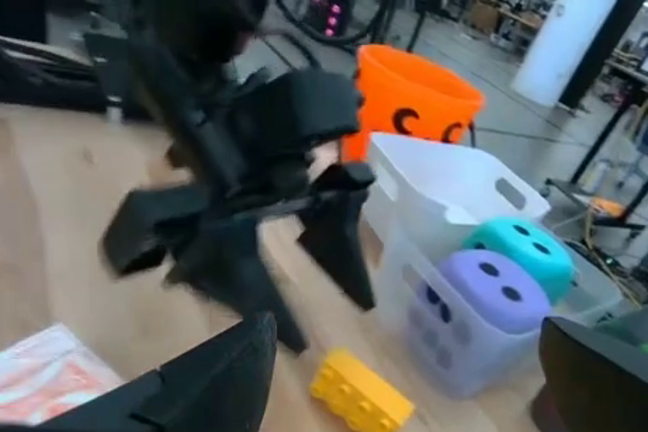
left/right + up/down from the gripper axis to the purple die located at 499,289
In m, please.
0.086 m right / 0.086 m down

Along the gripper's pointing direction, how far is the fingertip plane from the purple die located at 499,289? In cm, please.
roughly 21.0 cm

